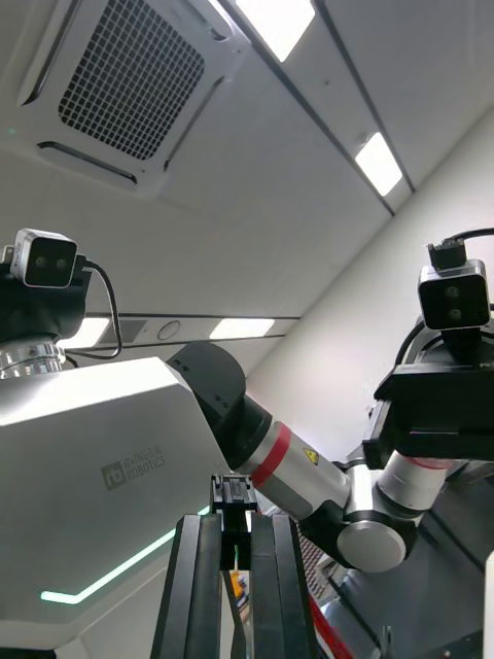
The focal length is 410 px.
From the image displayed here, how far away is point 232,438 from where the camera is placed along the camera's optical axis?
48.5 cm

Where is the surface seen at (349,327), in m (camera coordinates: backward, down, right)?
(-5.061, -0.034, 1.350)

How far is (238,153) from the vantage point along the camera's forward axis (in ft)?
8.155

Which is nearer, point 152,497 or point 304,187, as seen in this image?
point 152,497

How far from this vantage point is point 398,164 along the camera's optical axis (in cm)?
408.7

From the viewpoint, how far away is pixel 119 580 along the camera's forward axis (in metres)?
0.243

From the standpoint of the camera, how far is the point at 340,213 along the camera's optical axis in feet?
13.226

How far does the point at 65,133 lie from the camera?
5.463ft

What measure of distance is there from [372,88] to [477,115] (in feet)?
7.267

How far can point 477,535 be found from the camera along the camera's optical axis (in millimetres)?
3042

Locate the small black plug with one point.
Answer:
(232,503)

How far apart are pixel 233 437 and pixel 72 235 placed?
1.949 m

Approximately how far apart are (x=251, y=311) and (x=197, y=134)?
2.469 m

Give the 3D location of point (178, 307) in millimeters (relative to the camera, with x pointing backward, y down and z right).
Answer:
(-3398, -195, -526)

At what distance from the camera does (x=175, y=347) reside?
3.924 m

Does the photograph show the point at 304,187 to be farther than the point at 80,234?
Yes

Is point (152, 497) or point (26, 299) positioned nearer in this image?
point (152, 497)

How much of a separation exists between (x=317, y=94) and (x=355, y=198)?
1.569 metres
